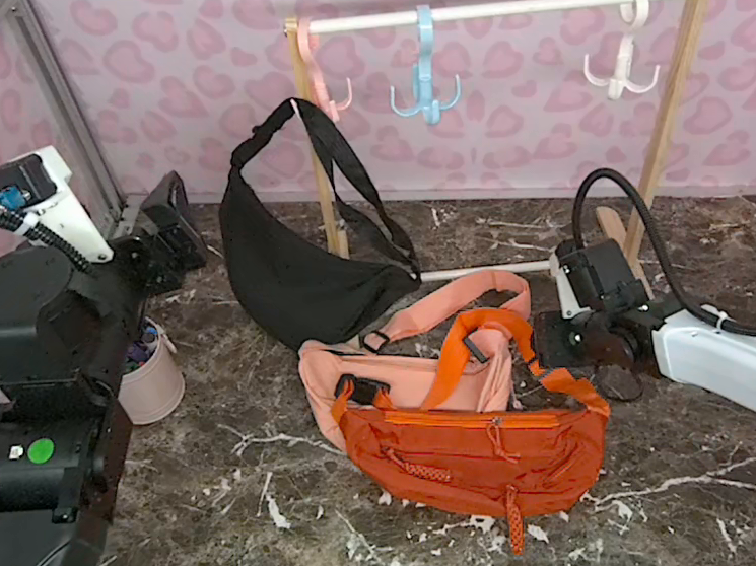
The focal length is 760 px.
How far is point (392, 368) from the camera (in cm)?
100.2
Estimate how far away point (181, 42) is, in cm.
105.6
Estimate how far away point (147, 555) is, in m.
0.873
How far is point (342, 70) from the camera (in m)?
1.091
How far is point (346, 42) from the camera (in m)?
1.062
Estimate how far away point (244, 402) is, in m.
1.001
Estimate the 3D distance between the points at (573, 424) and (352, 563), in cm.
29.8
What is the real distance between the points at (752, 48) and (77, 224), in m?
0.918
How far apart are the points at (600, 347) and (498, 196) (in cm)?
48.7
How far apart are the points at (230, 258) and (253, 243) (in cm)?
4.9
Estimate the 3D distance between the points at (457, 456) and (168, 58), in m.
0.681
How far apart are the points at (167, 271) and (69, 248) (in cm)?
7.3
